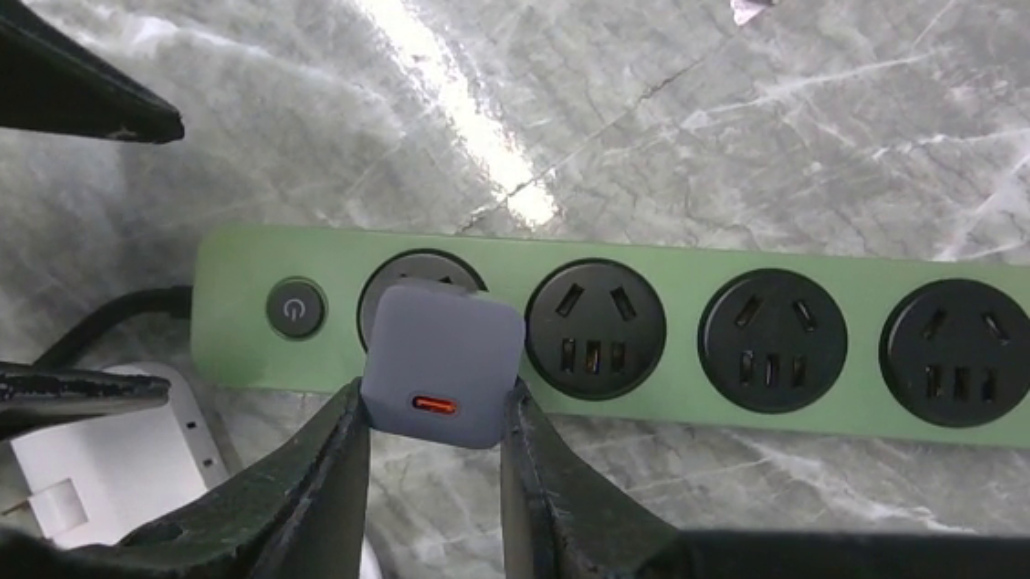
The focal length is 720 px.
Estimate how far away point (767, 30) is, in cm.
21.1
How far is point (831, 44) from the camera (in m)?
0.21
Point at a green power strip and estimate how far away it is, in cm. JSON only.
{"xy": [245, 262], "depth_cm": 19.8}
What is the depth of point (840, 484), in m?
0.21
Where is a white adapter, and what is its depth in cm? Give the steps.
Location: (110, 473)
Endpoints: (29, 500), (198, 408)
Apparent size = sqrt((198 - 29)**2 + (500 - 408)**2) = 192 px
Actual size ~ 5.9 cm
Depth = focal length * actual size / apparent size = 720 * 5.9 / 192 = 22.1 cm
